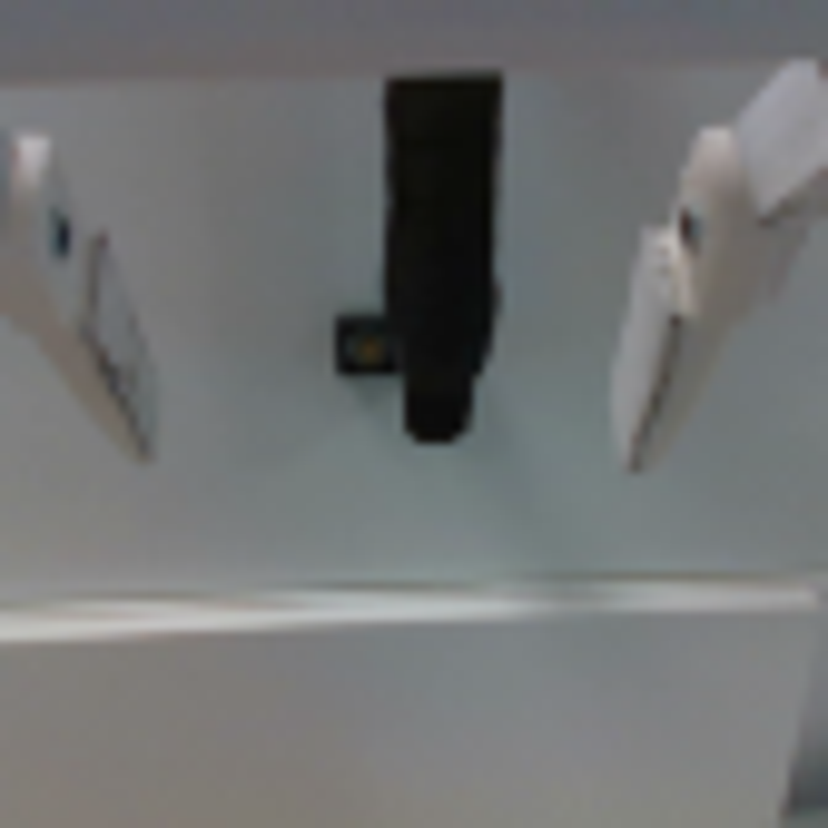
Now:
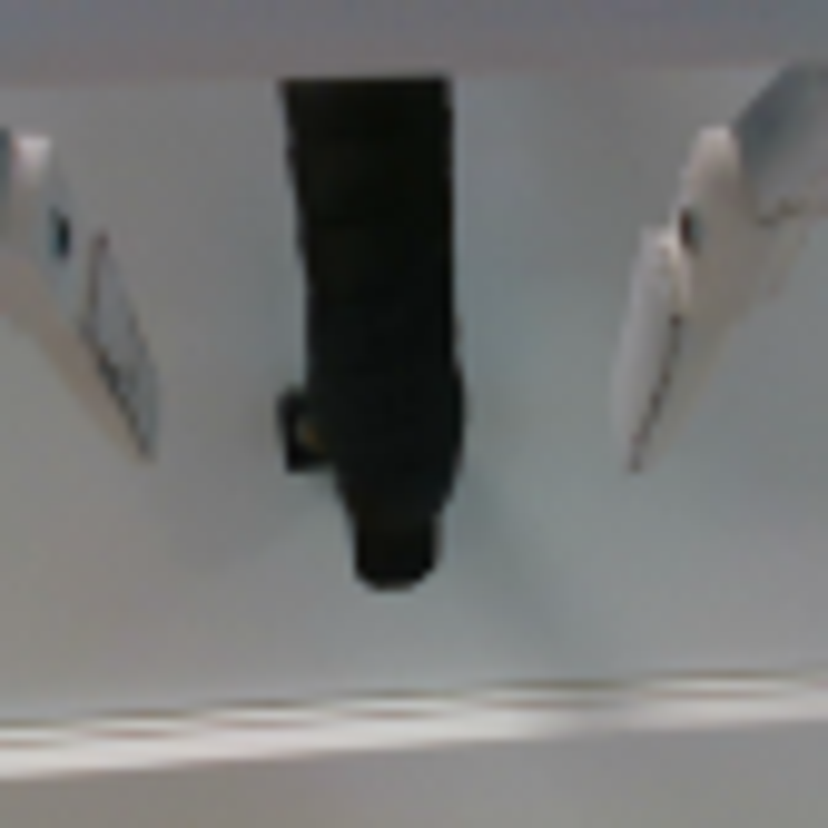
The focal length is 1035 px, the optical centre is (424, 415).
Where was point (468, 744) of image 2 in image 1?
[471, 621]
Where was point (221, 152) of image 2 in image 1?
[306, 119]
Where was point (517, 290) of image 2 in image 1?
[526, 238]
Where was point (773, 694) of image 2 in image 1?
[719, 590]
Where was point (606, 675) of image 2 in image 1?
[584, 571]
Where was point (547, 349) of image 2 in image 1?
[547, 288]
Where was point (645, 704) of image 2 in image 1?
[616, 595]
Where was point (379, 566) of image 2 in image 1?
[424, 422]
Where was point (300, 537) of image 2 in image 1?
[343, 440]
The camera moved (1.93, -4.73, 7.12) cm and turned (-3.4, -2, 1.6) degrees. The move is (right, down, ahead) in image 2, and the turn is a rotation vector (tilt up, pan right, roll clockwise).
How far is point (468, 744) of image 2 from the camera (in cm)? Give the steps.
Match in image 1: (471, 621)
Lens distortion: small
Without the rotation = (471, 621) rotated by (3.4, 2, -1.6) degrees = (511, 556)
Parallax in y = 556 - 744 = -188 px
Pixels from centre = 556 - 415 = 141 px
Depth = (focal length * move down - pixels from centre * move ahead) / parallax = (1035 * (-4.73) - 141 * 7.12) / (-188) = (-4895.55 - 1003.92) / (-188) = -5899.47 / (-188) = 31.4 cm
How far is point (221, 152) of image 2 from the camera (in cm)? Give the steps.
Match in image 1: (306, 119)
Lens distortion: small
Without the rotation = (306, 119) rotated by (3.4, 2, -1.6) degrees = (331, 56)
Parallax in x = 331 - 221 = 110 px
Pixels from centre = 331 - 424 = -93 px
Depth = (focal length * move right - pixels from centre * move ahead) / parallax = (1035 * 1.93 - (-93) * 7.12) / 110 = (1997.55 - (-662.16)) / 110 = 2659.71 / 110 = 24.2 cm
